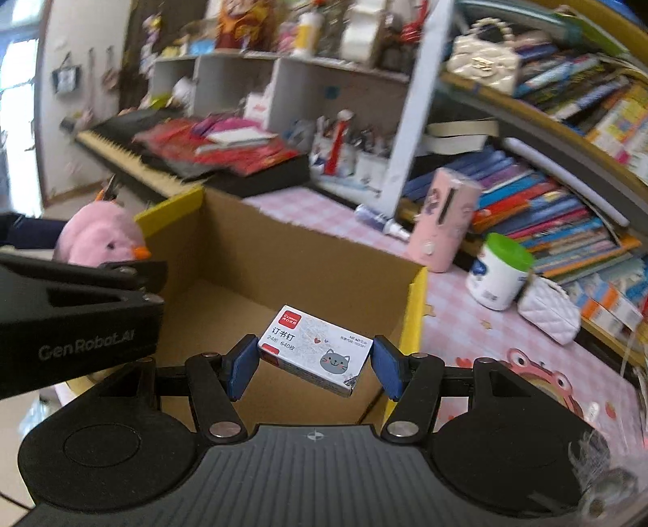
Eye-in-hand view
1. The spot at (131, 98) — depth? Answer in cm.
165cm.
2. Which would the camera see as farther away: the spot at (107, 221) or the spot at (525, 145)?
The spot at (525, 145).
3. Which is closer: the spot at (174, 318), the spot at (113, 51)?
The spot at (174, 318).
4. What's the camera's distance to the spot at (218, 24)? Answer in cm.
64cm.
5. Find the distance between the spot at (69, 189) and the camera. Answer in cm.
177cm.
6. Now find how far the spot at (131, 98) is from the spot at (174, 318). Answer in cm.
222cm.
